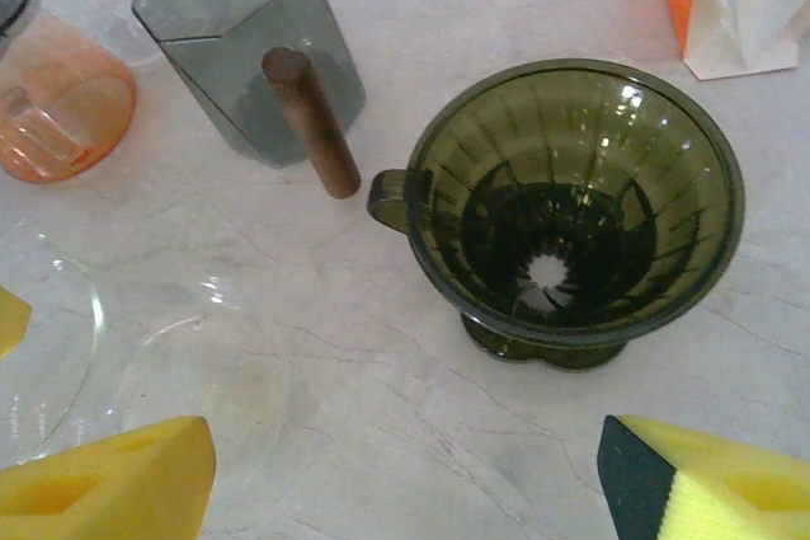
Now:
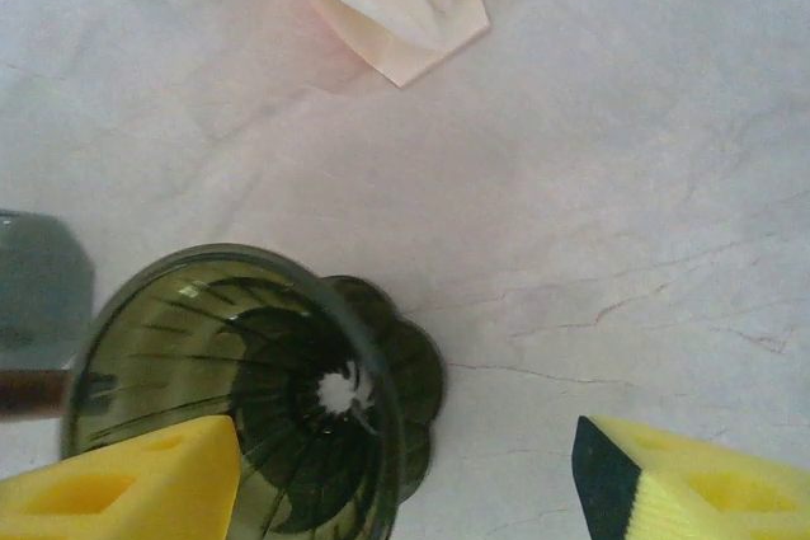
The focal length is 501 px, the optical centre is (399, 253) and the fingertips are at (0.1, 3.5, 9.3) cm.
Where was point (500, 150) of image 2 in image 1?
[770, 154]
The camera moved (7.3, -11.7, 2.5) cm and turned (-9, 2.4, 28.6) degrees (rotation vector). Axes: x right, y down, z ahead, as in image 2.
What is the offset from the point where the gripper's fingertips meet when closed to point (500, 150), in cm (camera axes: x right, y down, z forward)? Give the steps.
In image 1: (770, 154)
Lens distortion: small
Corrected for the turn = (770, 154) rotated by (9, -2.4, -28.6) degrees = (649, -96)
Parallax in y = -96 - 150 = -246 px
Pixels from centre = -96 - 253 = -349 px
Depth = (focal length * move down - pixels from centre * move ahead) / parallax = (501 * (-11.7) - (-349) * 2.5) / (-246) = (-5861.7 - (-872.5)) / (-246) = -4989.2 / (-246) = 20.3 cm
Right of the camera = (x - centre x) * depth / focal length = (500 - 399) * 20.3 / 501 = 4.1 cm
Down from the camera = (y - centre y) * depth / focal length = (150 - 253) * 20.3 / 501 = -4.2 cm
Offset = (right, down, depth) - fingertips = (4.1, -4.2, 20.3) - (0.1, 3.5, 9.3) = (4.0, -7.7, 11.0) cm
Is that point where the fingertips would close? no
